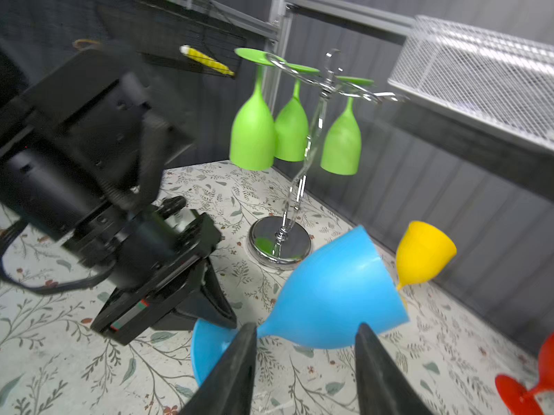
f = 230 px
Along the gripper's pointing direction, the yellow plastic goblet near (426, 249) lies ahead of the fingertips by 0.245 meters.
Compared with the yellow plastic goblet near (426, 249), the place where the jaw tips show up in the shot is lower.
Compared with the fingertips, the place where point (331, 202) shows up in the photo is higher.
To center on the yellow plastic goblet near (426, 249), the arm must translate right.
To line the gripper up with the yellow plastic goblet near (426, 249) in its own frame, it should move 0.200 meters right and 0.150 meters down.
